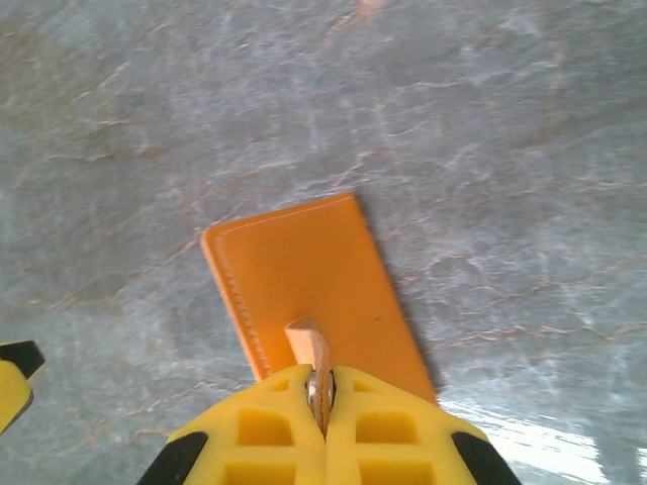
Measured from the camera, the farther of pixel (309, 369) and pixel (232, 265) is pixel (232, 265).
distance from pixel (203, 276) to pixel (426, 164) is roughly 13.9 cm
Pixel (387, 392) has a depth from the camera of 7.7 cm.
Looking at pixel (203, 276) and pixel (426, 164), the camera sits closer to pixel (426, 164).
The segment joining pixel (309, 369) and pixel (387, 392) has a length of 2.0 cm.
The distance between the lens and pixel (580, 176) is 15.5 cm.
